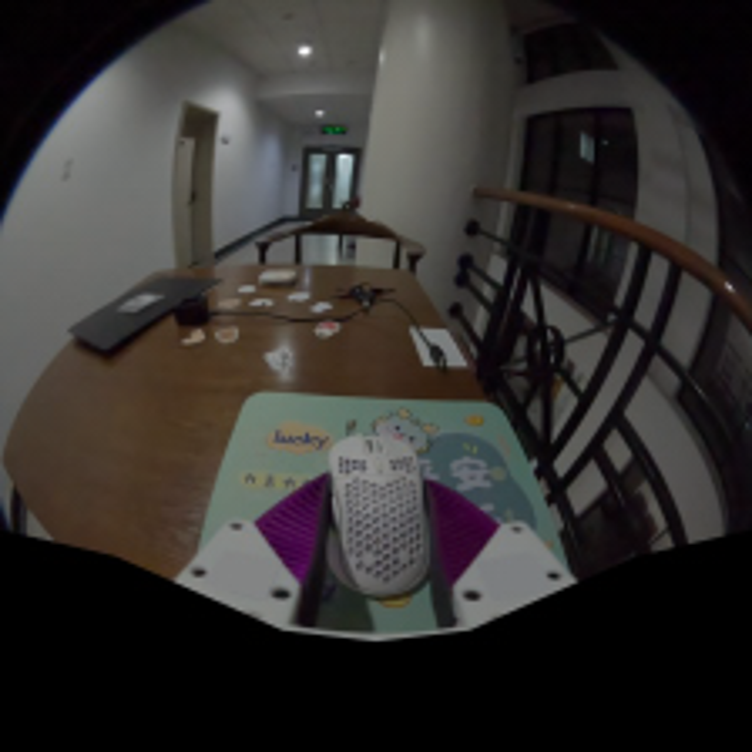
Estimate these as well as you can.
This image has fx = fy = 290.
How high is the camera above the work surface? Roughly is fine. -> 19 centimeters
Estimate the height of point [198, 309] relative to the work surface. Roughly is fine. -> 2 centimeters
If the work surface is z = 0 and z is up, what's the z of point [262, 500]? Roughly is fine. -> 0 centimeters
